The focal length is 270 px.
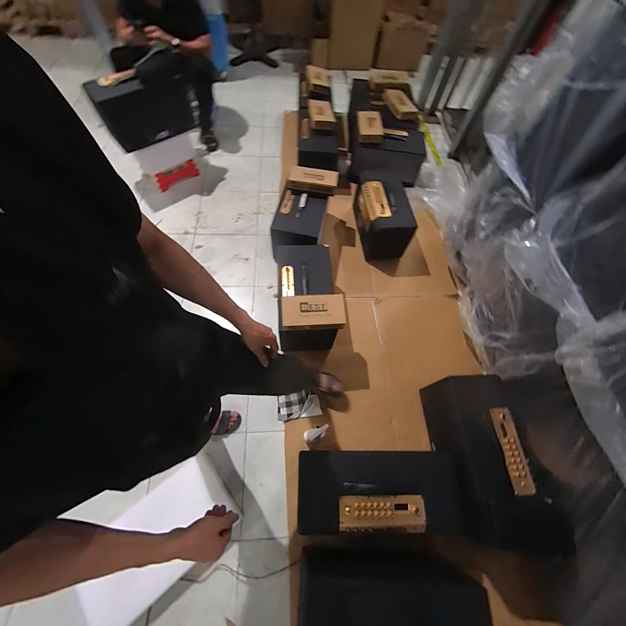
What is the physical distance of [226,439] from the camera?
121.3 cm

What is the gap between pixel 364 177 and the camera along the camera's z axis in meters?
1.759

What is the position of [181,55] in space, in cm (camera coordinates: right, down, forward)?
(-74.9, -146.5, 155.6)

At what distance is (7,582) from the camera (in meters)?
0.300

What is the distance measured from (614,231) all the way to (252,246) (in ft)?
5.072

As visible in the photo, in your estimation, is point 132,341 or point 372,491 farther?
point 372,491

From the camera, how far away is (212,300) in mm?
520

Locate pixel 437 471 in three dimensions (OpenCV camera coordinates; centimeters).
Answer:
(42.1, 53.6, 92.2)

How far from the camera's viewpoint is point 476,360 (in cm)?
144.9

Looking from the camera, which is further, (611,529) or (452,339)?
(452,339)

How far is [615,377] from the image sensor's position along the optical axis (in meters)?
0.727

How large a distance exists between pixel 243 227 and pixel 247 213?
0.122m

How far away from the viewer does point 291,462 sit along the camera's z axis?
1200 mm

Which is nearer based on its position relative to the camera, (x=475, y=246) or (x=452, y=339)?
(x=475, y=246)

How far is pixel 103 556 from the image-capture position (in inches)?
14.68

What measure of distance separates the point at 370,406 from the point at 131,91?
1.981 metres

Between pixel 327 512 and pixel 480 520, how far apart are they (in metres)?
0.467

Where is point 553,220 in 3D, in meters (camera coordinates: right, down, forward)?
(0.871, -0.336, 0.992)

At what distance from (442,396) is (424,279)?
28.87 inches

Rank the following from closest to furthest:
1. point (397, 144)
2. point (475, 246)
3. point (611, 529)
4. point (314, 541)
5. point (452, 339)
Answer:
point (611, 529) → point (314, 541) → point (475, 246) → point (452, 339) → point (397, 144)

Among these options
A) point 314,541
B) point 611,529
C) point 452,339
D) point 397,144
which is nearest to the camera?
point 611,529

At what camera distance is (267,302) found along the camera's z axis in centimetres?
153.9

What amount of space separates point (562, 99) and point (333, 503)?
5.176ft
